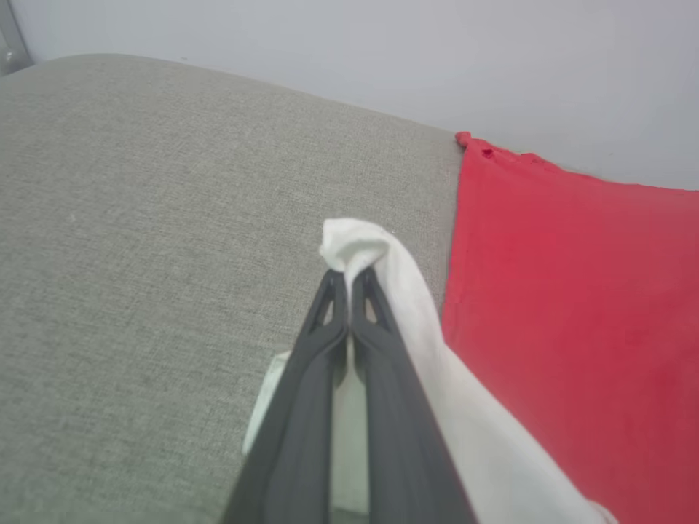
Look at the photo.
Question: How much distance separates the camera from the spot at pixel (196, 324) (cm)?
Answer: ~16.5 cm

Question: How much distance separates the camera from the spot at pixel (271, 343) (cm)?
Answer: ~16.5 cm

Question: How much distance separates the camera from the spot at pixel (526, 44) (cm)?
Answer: ~44.6 cm

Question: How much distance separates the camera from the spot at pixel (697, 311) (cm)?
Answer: ~20.5 cm

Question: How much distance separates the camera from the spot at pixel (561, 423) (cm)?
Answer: ~15.9 cm

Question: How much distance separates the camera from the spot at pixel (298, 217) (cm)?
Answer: ~22.1 cm

